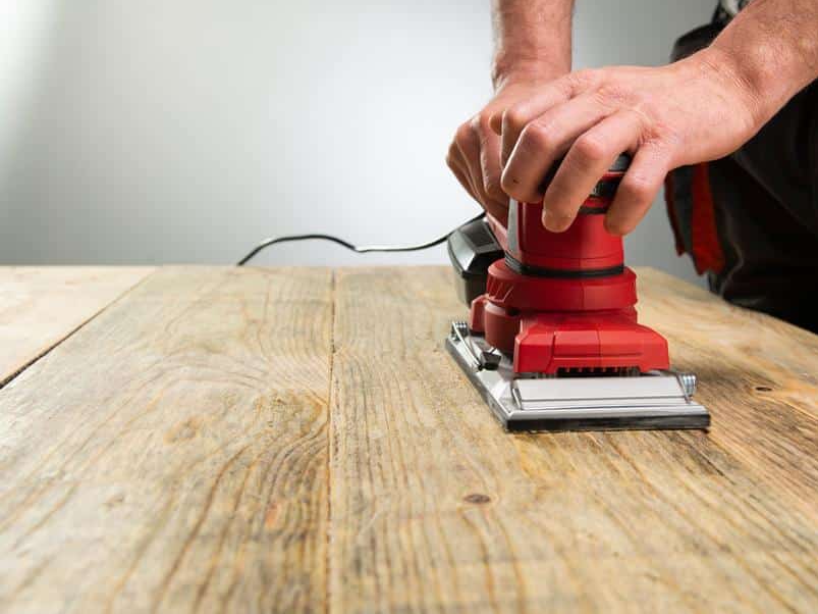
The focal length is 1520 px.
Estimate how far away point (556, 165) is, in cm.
83.7
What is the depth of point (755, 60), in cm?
92.9
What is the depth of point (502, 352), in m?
0.915
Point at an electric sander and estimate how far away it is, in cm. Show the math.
Pixel: (562, 324)
Edges: (481, 220), (642, 426)
Size in the image = √((642 − 481)² + (426 − 220)²) = 261 px
True size ≈ 15.0 cm
Depth = focal length × true size / size in the image = 1520 × 15.0 / 261 = 87.4 cm
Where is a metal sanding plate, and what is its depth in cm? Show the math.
Pixel: (575, 394)
Edges: (446, 349), (709, 418)
Size in the image = √((709 − 446)² + (418 − 349)²) = 272 px
True size ≈ 14.7 cm
Depth = focal length × true size / size in the image = 1520 × 14.7 / 272 = 82.1 cm
